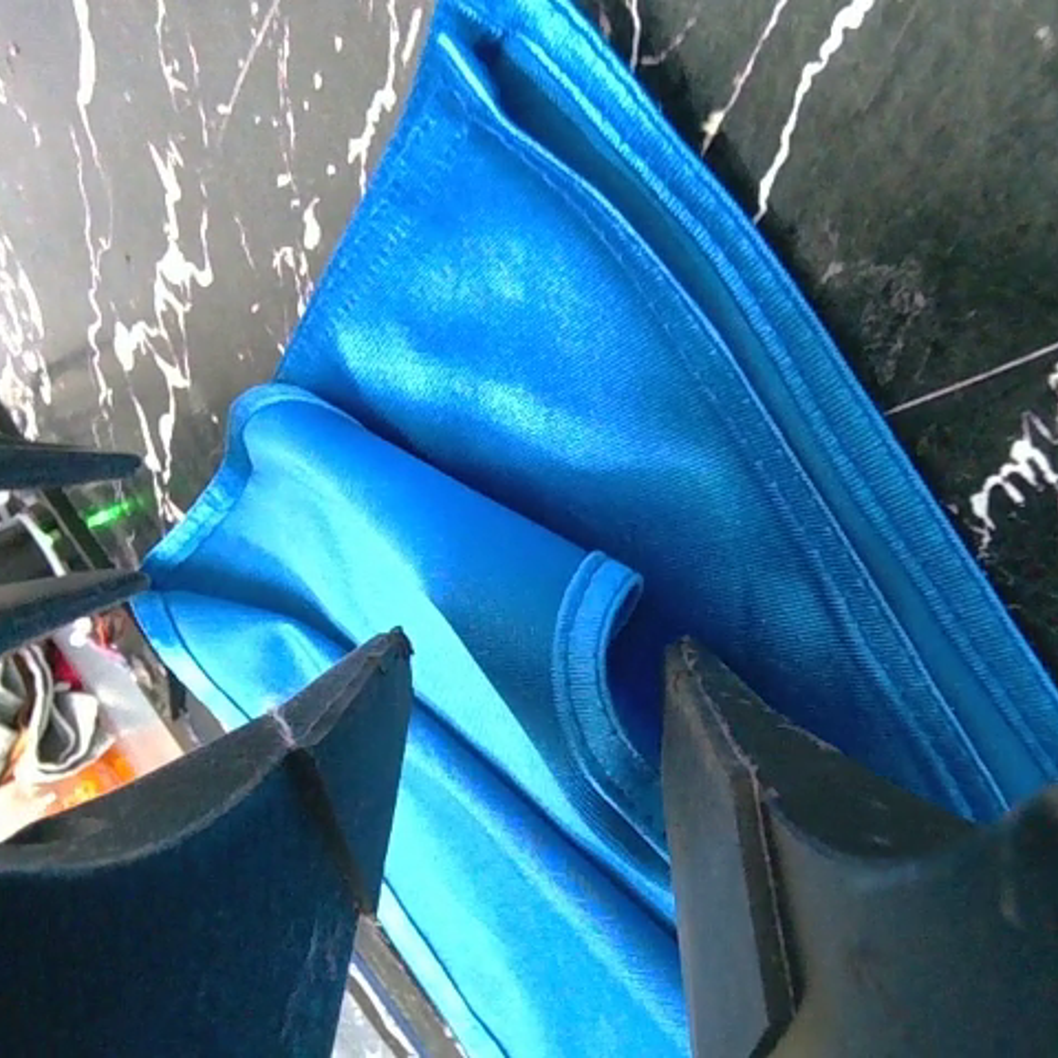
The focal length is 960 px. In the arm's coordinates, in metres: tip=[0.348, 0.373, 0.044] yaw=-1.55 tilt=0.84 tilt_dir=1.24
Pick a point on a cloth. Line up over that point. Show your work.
Cloth: at (565, 468)
Spot straight below the gripper: (529, 649)
Gap right in the image: about -0.011 m, ignoring height (the point only appears right of the landing spot because of the viewpoint)
Gap up in the image: about 0.021 m
Image right, in the arm's axes = (cos(yaw), sin(yaw)) = (cos(-1.55), sin(-1.55)) = (0.021, -1.000)
Image up, in the arm's axes = (-sin(yaw), cos(yaw)) = (1.000, 0.021)
Move = gap right * image right + gap up * image up = -0.011 * (0.021, -1.000) + 0.021 * (1.000, 0.021) = (0.021, 0.011) m
Goal = tip + move = (0.348, 0.373) + (0.021, 0.011) = (0.369, 0.384) m
Distance to move = sqrt(0.021^2 + 0.011^2) = 0.024 m
Already lined up (within 0.02 m)? 0.024 >= 0.02, so no
